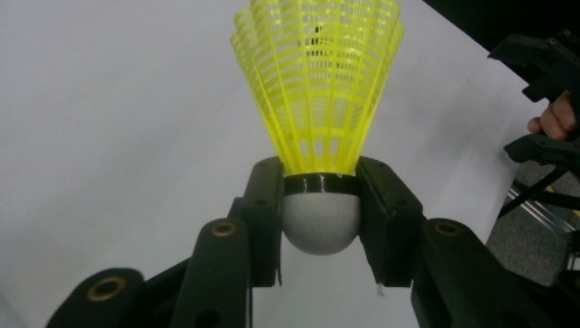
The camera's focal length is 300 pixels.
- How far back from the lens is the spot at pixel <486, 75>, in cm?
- ~40.5 cm.
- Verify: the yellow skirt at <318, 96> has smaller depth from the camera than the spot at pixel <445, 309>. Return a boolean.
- False
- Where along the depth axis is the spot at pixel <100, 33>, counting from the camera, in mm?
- ~278 mm.
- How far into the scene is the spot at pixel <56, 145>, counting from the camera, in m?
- ~0.231 m.
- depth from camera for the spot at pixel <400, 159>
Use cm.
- ~31.4 cm.
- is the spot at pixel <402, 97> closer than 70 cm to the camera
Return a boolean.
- True
